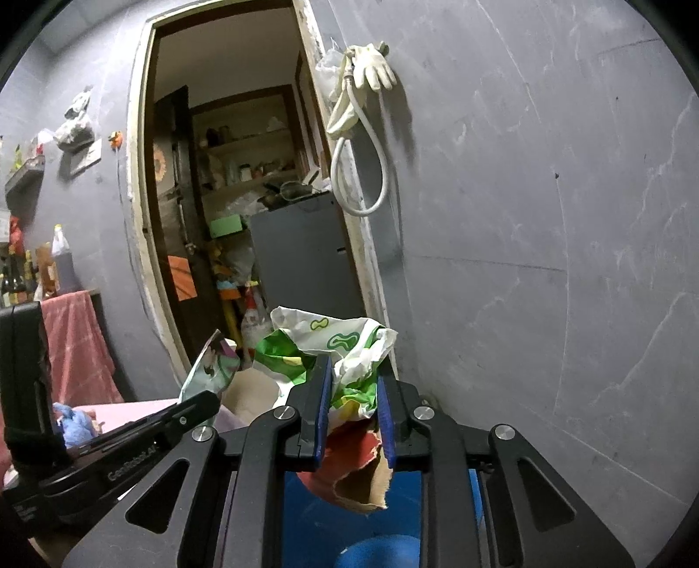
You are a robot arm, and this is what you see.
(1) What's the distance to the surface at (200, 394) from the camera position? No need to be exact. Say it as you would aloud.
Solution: one hundred fifty-four millimetres
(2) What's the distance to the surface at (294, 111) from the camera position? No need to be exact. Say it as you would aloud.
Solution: one thousand seven hundred eighty-five millimetres
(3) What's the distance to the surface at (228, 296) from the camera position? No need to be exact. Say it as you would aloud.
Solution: one thousand five hundred seventy-two millimetres
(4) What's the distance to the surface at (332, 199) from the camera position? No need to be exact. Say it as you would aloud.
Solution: one thousand one hundred ninety millimetres
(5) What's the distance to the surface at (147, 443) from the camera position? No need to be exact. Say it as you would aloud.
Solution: eighty-three millimetres
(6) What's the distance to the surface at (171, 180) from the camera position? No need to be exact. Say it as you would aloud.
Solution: one thousand three hundred sixteen millimetres
